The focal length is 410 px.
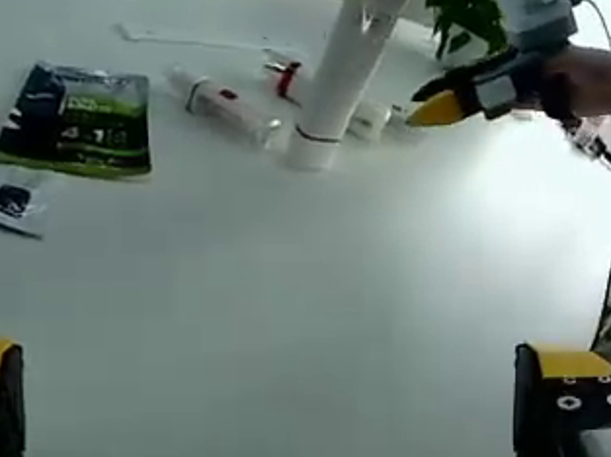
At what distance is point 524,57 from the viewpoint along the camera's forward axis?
0.978 ft

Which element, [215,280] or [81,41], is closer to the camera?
[215,280]

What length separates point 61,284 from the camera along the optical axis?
189mm

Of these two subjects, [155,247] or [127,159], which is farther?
[127,159]

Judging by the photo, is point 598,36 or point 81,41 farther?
point 598,36

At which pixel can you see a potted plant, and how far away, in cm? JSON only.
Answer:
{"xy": [465, 8], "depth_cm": 89.0}

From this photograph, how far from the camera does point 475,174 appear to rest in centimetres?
51.0

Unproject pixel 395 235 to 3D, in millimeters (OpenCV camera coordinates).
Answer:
(75, 7, 341)

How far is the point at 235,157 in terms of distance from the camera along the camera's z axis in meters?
0.333

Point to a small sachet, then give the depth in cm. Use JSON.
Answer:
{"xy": [6, 200], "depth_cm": 20.3}

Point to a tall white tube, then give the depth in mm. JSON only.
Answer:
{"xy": [336, 79], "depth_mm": 309}

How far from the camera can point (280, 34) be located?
0.653 meters

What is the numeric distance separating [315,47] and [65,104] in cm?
48.0

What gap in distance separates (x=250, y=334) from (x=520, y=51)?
0.319m

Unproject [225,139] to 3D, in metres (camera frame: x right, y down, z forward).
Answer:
(-0.069, -0.076, 0.345)

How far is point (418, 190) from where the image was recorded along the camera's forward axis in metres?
0.413

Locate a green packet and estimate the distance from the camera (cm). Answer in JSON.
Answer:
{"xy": [79, 118], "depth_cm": 28.4}

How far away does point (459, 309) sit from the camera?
301 mm

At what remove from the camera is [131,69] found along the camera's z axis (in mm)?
374

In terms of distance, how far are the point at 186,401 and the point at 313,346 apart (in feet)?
0.263

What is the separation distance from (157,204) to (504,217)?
0.385 meters

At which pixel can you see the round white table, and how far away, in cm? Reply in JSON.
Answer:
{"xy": [227, 340], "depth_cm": 21.1}
